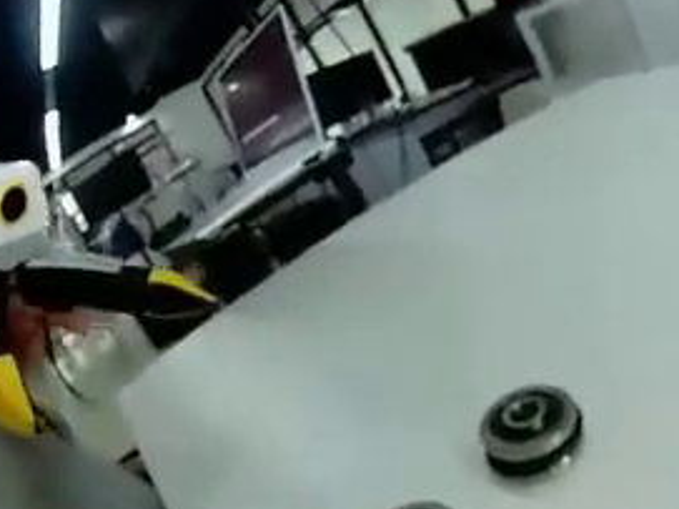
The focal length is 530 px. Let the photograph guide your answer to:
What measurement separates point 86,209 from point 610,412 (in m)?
3.868

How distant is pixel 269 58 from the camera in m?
0.837

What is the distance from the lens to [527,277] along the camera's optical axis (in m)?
0.354

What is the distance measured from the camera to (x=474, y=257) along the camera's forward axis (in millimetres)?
434

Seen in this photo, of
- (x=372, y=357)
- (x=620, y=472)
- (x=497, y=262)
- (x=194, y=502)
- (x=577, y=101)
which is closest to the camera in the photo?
(x=620, y=472)

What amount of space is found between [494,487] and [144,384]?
0.481m

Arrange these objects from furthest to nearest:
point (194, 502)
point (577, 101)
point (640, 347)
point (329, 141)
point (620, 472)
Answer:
point (577, 101) > point (329, 141) > point (194, 502) > point (640, 347) > point (620, 472)

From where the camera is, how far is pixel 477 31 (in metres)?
3.093

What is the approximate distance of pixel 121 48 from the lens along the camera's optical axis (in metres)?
1.010

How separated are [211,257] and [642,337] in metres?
3.700

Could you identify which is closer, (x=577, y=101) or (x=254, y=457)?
(x=254, y=457)

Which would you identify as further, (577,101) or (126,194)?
(126,194)

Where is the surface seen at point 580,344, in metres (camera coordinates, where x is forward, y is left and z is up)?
(0.253, -0.125, -0.045)

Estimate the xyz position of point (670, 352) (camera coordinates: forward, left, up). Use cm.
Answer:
(21.1, -15.5, -4.2)

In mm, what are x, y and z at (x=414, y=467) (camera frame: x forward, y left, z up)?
(231, -34, -99)

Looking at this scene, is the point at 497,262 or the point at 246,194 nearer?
the point at 497,262

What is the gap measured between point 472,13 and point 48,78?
10.951 feet

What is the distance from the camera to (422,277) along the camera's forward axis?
44.6 cm

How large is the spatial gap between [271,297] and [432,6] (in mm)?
3596

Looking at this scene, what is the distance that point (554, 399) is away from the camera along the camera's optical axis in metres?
0.196

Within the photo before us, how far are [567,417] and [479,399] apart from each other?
0.073 meters

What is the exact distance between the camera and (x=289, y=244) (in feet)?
10.702

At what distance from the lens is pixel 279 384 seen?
387 millimetres
